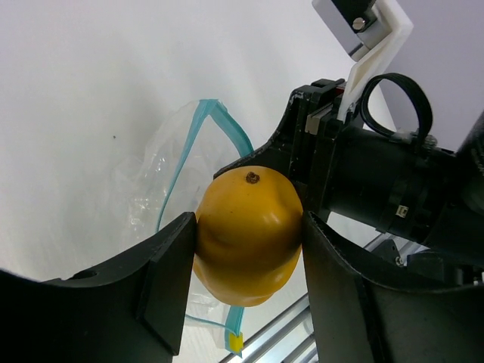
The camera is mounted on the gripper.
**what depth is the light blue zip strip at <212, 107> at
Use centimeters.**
It's about 19.9 centimeters away.

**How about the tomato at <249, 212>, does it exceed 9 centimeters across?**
no

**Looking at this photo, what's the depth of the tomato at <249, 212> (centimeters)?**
I'd say 12.7 centimeters.

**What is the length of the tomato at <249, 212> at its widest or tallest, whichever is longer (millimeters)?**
That's around 69 millimeters.

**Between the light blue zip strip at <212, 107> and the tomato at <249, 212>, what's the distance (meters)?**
~0.099 meters

